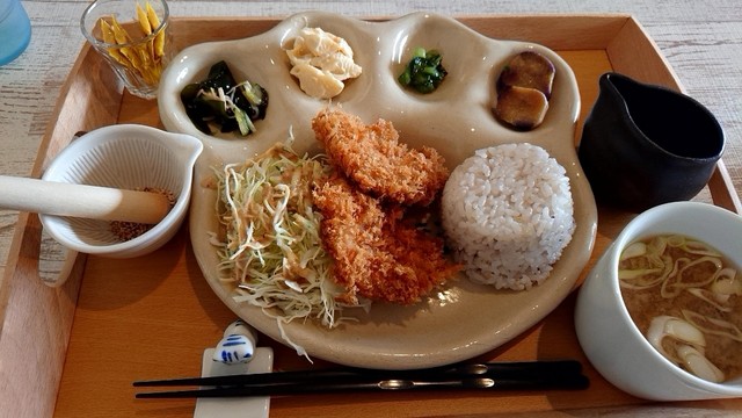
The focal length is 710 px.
### Compute the depth of the shredded cabbage in camera coordinates. [centimeters]
38 cm.

### Looking at the picture, what's the actual width of the black ceramic pitcher in centimeters?
7 cm.

### Could you tell me how long the black chopsticks is in the real world in centimeters?
22 cm.

